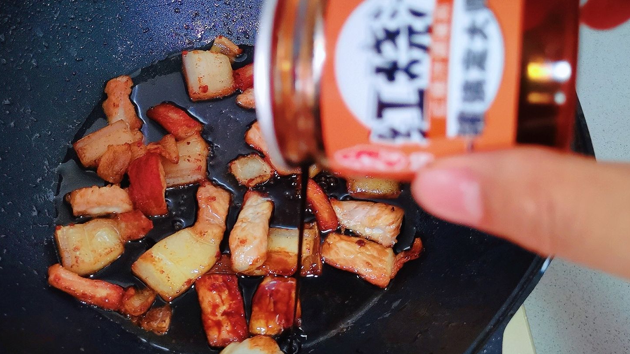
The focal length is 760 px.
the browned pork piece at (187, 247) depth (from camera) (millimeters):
332
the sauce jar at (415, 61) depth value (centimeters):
19
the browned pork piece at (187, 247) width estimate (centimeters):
2
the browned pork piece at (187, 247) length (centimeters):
5
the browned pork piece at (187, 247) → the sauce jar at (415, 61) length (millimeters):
177
